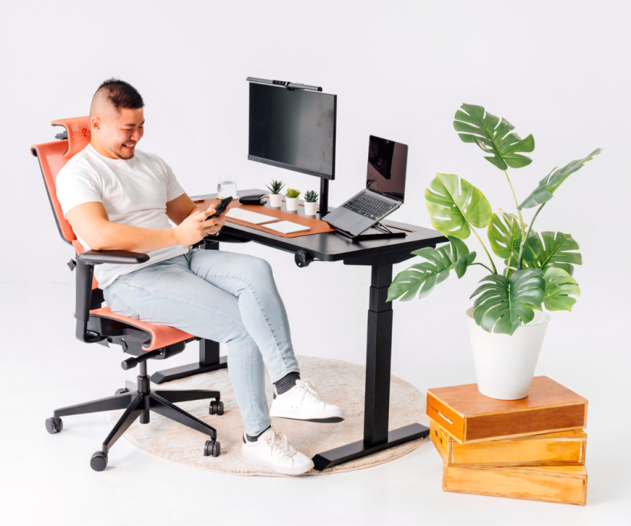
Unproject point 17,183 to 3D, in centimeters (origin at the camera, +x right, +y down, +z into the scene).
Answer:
(-201, -54, 463)

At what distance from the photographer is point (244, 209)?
2.92m

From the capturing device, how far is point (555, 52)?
4.51m

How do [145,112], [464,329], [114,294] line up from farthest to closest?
[145,112] → [464,329] → [114,294]

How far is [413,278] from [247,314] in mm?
583

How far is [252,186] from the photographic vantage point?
4809mm

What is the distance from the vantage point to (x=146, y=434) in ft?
8.57

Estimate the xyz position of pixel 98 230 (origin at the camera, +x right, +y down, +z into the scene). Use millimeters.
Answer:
(-705, -106, 2229)

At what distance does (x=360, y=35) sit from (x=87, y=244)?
287cm

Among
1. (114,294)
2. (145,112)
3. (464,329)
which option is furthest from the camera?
(145,112)

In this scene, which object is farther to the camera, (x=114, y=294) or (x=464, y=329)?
(x=464, y=329)

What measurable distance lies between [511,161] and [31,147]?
1.68 metres

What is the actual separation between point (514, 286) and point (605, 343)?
69.5 inches

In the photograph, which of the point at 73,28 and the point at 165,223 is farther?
the point at 73,28

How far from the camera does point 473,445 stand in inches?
86.6

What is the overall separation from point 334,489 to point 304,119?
1.46 meters

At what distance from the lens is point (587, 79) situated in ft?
14.9

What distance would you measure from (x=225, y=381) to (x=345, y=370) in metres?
0.57

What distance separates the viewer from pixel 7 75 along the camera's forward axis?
14.5 feet

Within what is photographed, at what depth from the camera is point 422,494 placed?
7.43ft

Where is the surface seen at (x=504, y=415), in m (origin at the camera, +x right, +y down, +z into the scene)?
(0.60, 0.48, 2.18)

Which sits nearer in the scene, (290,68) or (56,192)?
(56,192)

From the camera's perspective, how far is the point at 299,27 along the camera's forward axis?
178 inches
